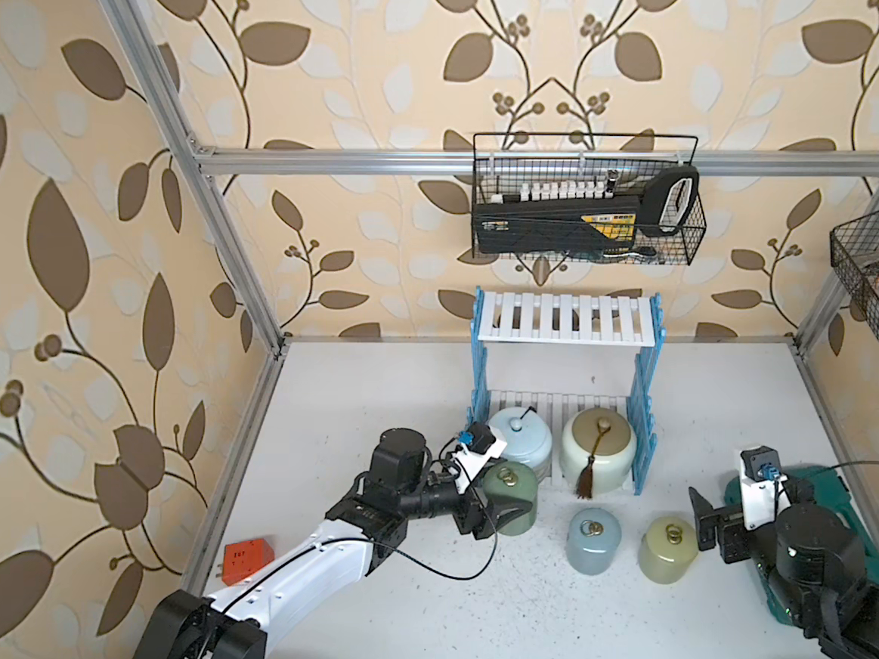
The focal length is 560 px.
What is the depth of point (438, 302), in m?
1.188
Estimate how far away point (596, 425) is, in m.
0.919
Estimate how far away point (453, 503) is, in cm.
72.8
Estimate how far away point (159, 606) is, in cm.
44.4
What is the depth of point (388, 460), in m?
0.647
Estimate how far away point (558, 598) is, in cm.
87.4
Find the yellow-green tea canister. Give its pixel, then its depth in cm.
(669, 546), 83.8 cm
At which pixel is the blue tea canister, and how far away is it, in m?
(593, 534), 0.845 m
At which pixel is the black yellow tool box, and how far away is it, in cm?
(539, 224), 84.3 cm
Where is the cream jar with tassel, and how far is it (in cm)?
(598, 446), 90.7 cm
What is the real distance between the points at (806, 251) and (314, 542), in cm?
103.4
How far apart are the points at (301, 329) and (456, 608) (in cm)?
72.8
